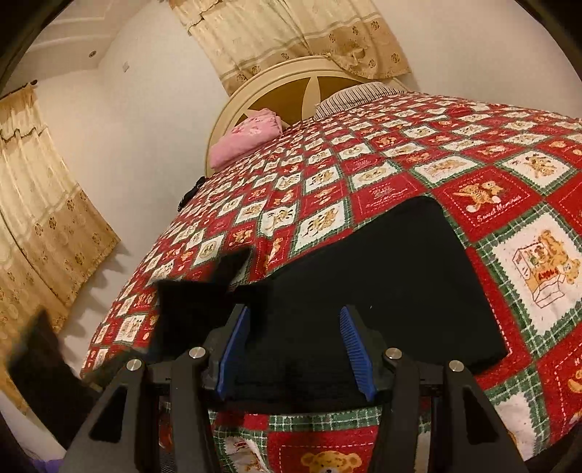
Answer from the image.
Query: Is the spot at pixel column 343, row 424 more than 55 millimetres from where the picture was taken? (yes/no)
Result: yes
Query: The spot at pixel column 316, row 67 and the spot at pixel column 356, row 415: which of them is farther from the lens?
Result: the spot at pixel column 316, row 67
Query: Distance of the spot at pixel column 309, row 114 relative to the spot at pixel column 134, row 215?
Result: 1712 millimetres
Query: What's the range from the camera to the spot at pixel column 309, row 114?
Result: 1558 millimetres
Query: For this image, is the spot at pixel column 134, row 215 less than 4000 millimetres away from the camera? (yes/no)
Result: yes
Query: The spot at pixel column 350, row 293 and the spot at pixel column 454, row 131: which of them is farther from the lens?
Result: the spot at pixel column 454, row 131
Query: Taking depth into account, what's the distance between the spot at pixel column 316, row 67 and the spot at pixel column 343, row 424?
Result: 1934 millimetres
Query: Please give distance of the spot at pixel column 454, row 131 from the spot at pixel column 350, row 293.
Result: 488 millimetres
